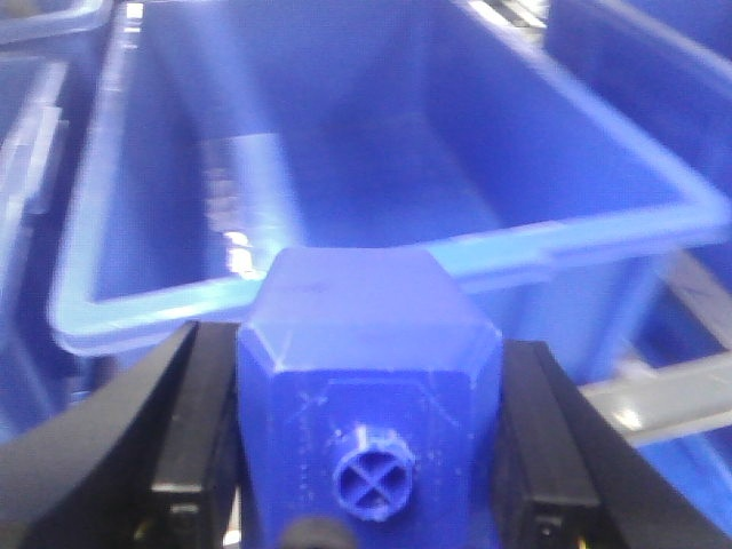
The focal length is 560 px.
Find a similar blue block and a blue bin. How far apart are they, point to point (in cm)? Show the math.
Similar blue block: pixel (370, 360), depth ≈ 8.3 cm
Blue bin: pixel (260, 128), depth ≈ 68.8 cm
Offset across the image ≈ 20.0 cm
Depth offset = 68.8 - 8.3 = 60.5 cm
Straight-line distance = √(offset across the image² + depth offset²) = √(20.0² + 60.5²) = 63.7 cm
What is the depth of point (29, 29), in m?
0.484
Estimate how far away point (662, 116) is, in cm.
51.6
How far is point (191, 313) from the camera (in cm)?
25.8
